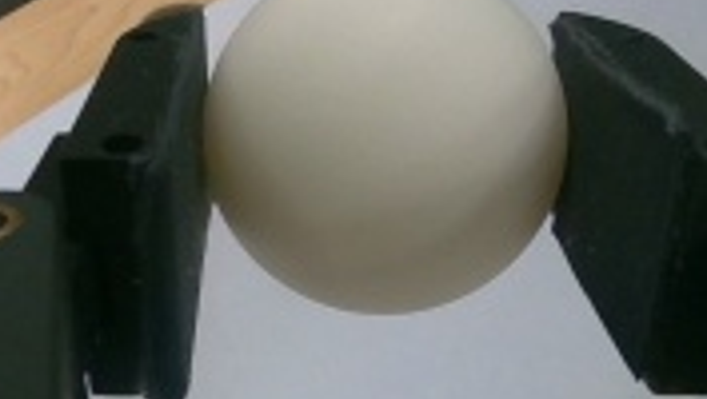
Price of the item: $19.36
Q1. Distance from the point at 677,85 to the ball near 385,133? Tell me briefly.
A1. Just about 32 mm.

Q2. Any idea how far the point at 257,41 is from the point at 505,133? Tell me briefly.
A2. About 32 mm.

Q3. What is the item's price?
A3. $19.36

Q4. What depth does the camera see the point at 489,89 at? Tell me briefly.
A4. Close to 103 mm.

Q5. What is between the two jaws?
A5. A whitish ball.

Q6. Is the ball near 385,133 less than 200 mm out from the lens? Yes or no?
A6. Yes.

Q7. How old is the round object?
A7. Can't tell from the photo.

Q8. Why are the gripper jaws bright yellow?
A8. They aren't; they're black.

